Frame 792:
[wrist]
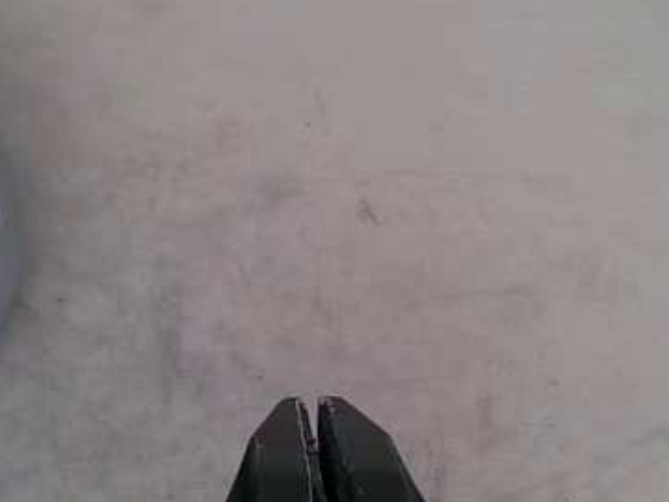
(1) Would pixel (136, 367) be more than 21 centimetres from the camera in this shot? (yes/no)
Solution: No
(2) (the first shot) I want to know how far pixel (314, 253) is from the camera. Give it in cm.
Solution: 17.3 centimetres
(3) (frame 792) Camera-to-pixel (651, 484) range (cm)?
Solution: 16.2 centimetres
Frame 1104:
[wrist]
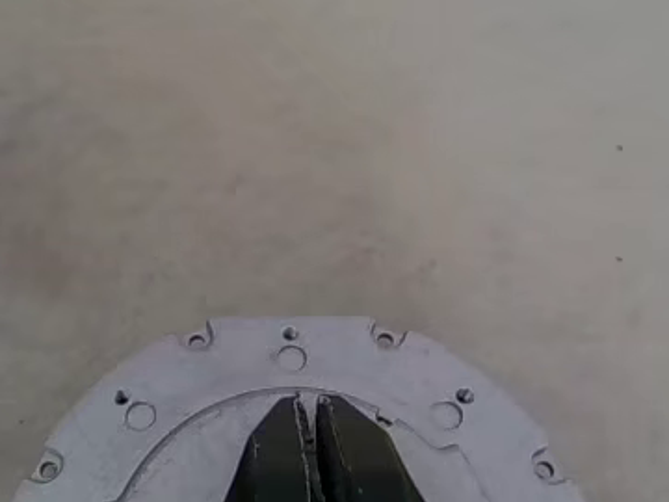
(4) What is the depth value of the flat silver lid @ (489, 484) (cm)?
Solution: 11.0 centimetres
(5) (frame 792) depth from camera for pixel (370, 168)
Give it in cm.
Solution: 18.8 centimetres
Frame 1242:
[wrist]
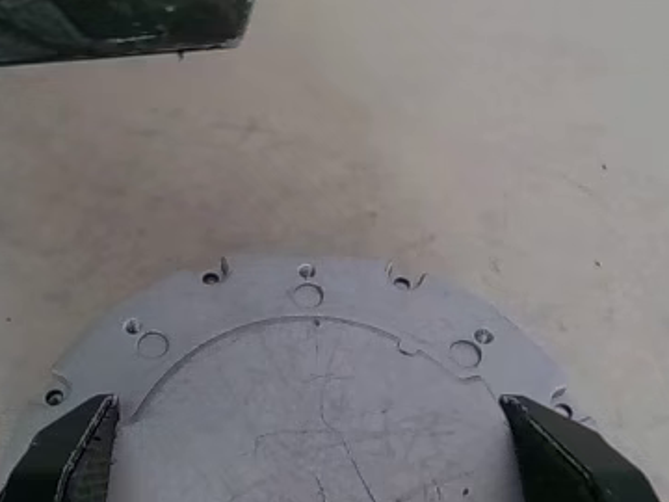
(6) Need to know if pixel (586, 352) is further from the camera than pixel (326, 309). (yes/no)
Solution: Yes
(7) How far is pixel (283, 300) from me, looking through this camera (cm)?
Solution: 11.4 centimetres
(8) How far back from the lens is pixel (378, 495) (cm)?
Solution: 9.4 centimetres
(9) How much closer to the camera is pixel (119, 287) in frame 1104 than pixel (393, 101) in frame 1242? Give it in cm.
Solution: 3.3 centimetres
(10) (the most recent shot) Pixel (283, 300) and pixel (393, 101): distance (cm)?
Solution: 10.2 centimetres
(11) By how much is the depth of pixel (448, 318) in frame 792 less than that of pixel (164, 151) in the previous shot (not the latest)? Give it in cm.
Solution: 2.6 centimetres
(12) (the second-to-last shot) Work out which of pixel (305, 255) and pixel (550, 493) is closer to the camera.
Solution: Pixel (550, 493)
